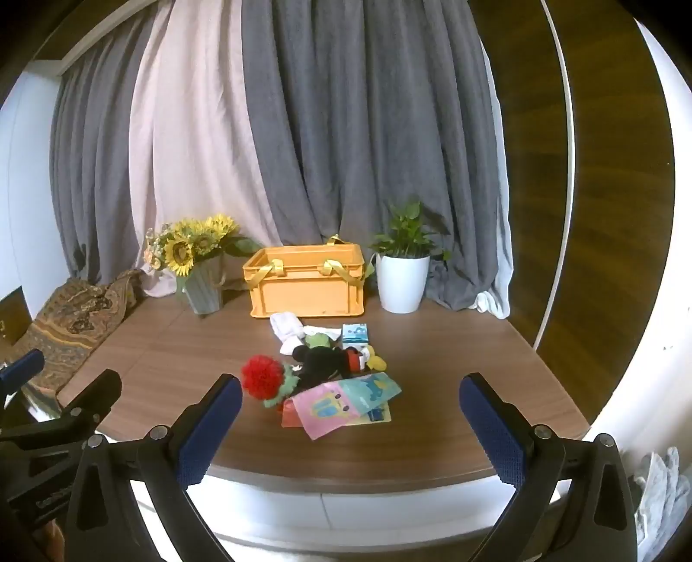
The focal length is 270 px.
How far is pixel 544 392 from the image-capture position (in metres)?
0.386

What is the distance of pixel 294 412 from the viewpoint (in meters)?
0.387

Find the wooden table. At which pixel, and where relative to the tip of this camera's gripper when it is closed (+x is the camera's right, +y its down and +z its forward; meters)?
(454, 368), offset (0.203, 0.102, 0.351)

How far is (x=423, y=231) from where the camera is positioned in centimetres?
69.1

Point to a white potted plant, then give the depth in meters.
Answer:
(402, 270), 0.616 meters

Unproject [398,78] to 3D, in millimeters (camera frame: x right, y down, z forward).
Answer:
(125, -570, 514)

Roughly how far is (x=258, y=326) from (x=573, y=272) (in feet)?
2.334

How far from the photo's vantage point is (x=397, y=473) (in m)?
0.291

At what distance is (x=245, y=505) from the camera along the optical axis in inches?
12.50

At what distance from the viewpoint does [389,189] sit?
0.686 m

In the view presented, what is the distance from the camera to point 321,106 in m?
0.587

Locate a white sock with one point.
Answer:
[288, 327]

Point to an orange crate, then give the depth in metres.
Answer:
(306,281), 0.623 metres

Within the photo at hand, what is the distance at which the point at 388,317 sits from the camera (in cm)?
66.6

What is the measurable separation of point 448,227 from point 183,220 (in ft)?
2.379

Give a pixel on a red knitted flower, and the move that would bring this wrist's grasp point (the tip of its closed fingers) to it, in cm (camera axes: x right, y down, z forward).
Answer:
(262, 375), offset (-14.2, 8.9, 27.2)

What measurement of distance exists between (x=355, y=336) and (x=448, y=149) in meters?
0.498

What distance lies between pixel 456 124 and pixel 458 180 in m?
0.139

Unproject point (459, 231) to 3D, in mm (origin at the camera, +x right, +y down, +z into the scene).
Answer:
(277, -168, 622)

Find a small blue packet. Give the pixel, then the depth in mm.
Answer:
(356, 335), 546 mm

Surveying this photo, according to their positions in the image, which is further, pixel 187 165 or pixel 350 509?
pixel 187 165

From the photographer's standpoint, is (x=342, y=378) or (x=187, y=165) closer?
(x=342, y=378)

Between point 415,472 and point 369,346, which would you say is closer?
point 415,472
